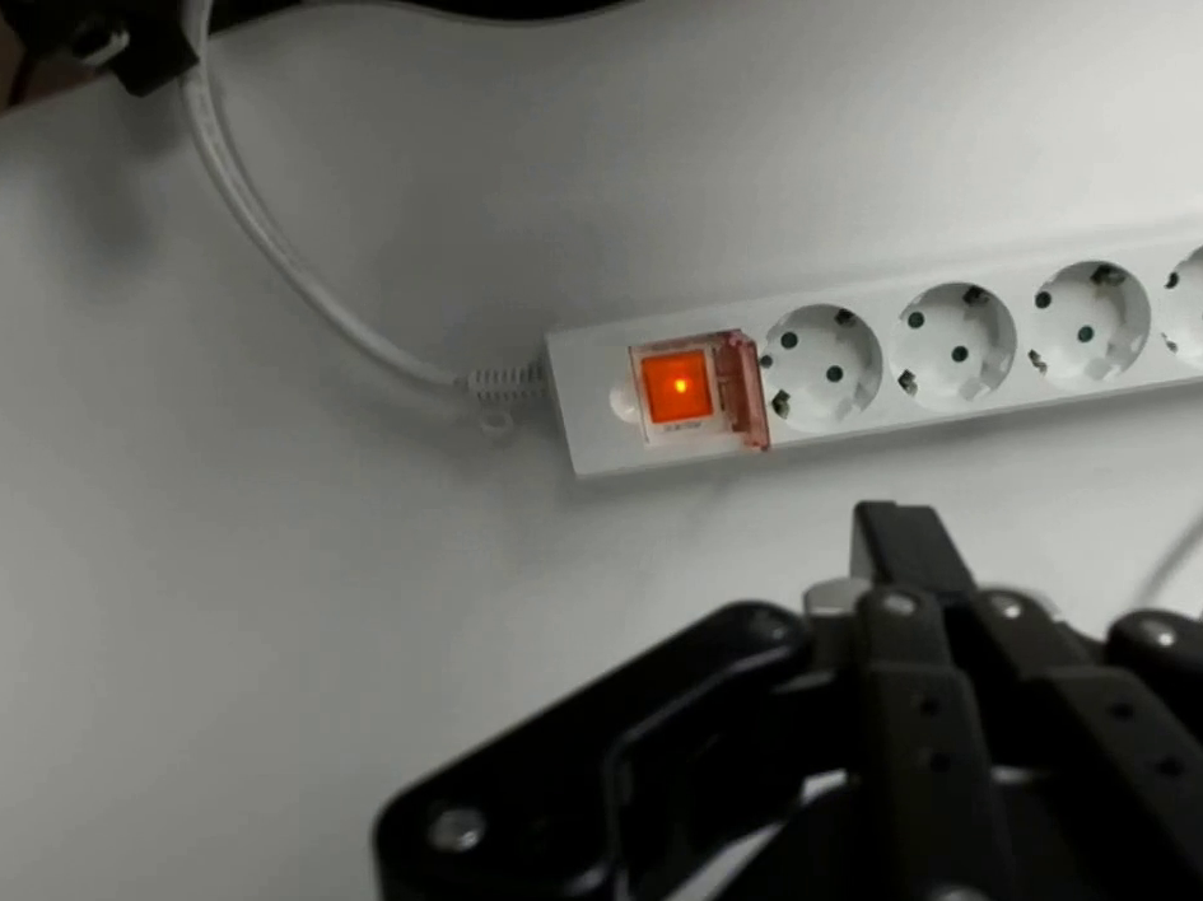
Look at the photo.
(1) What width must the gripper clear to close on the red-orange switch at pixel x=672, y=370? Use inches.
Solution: 0.8 inches.
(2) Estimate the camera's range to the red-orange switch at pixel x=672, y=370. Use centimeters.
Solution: 30.7 centimeters.
